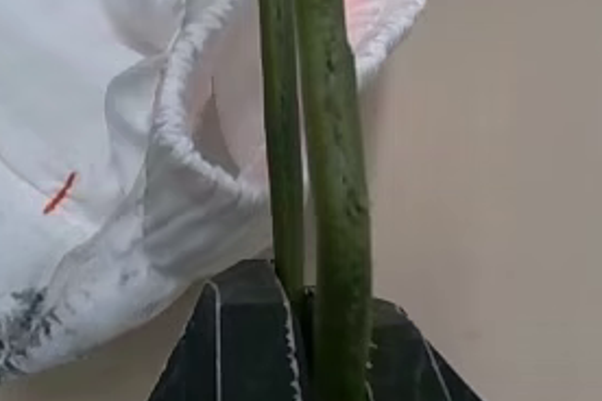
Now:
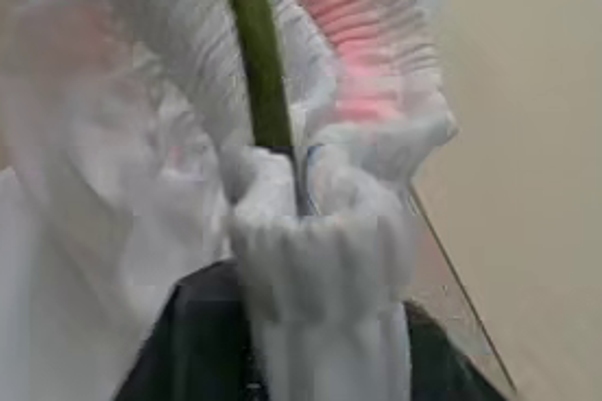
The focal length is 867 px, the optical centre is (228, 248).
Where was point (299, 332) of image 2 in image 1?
moved
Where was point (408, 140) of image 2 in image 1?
moved
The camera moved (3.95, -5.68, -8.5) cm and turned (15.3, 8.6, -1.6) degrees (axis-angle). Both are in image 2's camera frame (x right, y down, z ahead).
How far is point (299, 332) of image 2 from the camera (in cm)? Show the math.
Match in image 1: it moved, so can't triangulate
Estimated depth ≈ 6.5 cm
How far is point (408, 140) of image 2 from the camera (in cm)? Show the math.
Match in image 1: it moved, so can't triangulate
Estimated depth ≈ 10.1 cm
